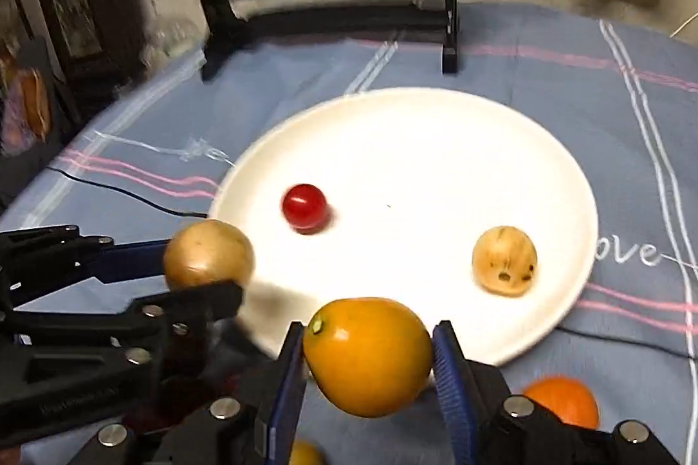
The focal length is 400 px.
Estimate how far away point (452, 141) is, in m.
0.310
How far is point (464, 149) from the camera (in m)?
0.304
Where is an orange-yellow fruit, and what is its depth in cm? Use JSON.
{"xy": [366, 348], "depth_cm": 9.7}
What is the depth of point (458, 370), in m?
0.089
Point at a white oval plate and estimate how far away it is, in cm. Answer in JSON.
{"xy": [416, 171], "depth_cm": 30.2}
